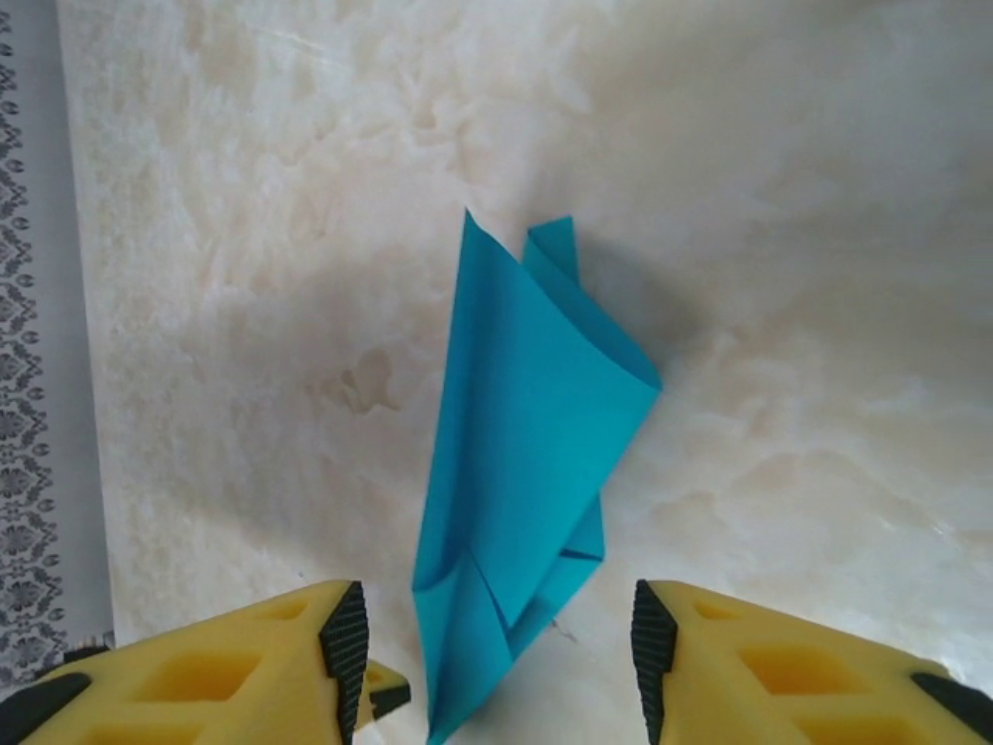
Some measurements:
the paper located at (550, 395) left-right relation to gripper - Right
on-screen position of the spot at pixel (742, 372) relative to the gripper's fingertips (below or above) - Above
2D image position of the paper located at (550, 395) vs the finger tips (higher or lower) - Higher
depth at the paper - 17.3 centimetres
